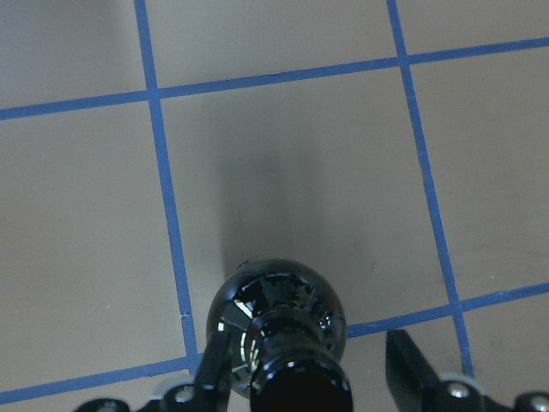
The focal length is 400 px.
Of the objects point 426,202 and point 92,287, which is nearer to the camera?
point 92,287

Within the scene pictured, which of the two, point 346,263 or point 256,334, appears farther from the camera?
point 346,263

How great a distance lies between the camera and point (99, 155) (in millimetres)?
352

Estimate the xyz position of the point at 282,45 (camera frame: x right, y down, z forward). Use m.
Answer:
(0.004, -0.151, 0.377)

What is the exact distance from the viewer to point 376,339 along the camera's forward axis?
1.175 ft

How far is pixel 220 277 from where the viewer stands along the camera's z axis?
351 mm

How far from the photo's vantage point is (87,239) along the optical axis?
0.344 m

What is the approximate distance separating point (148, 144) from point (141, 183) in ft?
0.117

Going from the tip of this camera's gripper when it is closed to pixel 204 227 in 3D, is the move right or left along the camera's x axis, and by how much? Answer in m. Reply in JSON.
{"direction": "left", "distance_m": 0.078}

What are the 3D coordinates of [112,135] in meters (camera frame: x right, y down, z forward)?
(-0.148, -0.063, 0.355)

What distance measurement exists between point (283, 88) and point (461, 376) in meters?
0.312

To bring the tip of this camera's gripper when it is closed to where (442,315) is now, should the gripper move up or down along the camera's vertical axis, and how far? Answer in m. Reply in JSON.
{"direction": "down", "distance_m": 0.043}

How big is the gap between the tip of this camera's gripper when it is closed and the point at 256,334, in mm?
22

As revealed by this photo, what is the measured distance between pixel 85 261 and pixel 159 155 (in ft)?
0.365

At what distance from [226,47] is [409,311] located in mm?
297

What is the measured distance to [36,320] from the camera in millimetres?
334

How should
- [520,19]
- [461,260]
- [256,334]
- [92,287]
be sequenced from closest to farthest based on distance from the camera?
[256,334]
[92,287]
[461,260]
[520,19]

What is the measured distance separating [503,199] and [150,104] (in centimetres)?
34.5

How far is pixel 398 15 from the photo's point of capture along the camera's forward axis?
1.285 feet

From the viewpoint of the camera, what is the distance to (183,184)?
356 millimetres

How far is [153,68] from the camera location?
1.194 ft

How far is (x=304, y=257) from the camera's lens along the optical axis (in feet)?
1.180

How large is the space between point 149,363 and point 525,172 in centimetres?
39.3

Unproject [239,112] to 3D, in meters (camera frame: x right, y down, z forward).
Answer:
(-0.036, -0.085, 0.367)

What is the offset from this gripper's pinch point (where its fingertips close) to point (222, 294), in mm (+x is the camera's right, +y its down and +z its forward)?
(-41, -11, 48)

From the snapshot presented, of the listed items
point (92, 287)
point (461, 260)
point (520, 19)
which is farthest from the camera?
point (520, 19)
